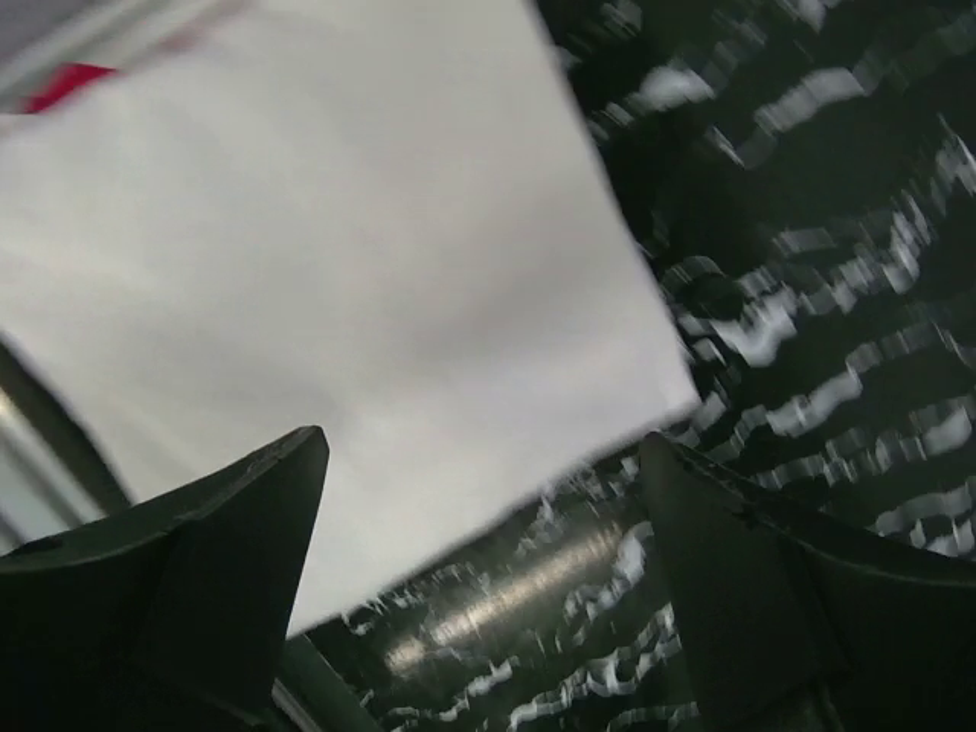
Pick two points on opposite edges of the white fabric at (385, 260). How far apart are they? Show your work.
True size ≈ 24.0 cm
Edge pixels: (86, 420), (589, 152)
Size in pixels = √((589 - 86)² + (420 - 152)²) = 570 px
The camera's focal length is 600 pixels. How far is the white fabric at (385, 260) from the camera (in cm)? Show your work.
Distance = focal length · true size / size in pixels = 600 · 24.0 / 570 = 25.3 cm
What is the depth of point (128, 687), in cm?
6.9
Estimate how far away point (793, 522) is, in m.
0.090
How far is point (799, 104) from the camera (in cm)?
27.3
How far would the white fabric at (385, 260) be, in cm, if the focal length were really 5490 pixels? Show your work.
Distance = focal length · true size / size in pixels = 5490 · 24.0 / 570 = 231.2 cm
